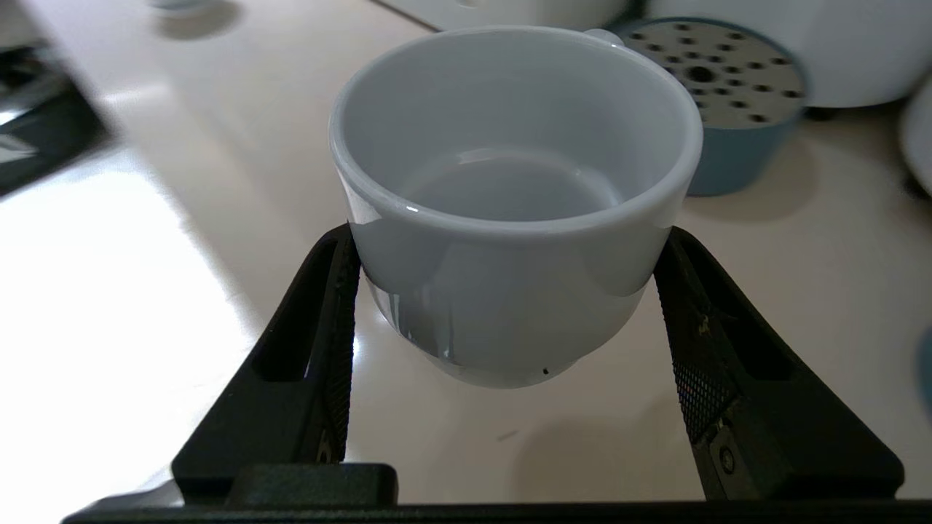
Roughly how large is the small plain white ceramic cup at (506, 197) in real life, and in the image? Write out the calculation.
Physical size ≈ 7.3 cm
Endpoints: (330, 120), (655, 262)
Size in pixels = sqrt((655 - 330)^2 + (262 - 120)^2) = 355 px
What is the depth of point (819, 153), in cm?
30.4
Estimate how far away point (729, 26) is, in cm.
31.0
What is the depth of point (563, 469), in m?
0.20
